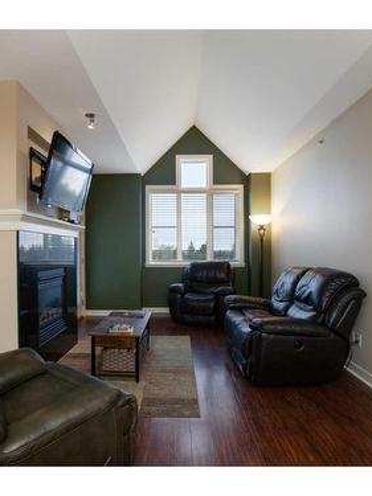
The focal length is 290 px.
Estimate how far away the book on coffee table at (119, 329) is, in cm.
257.0
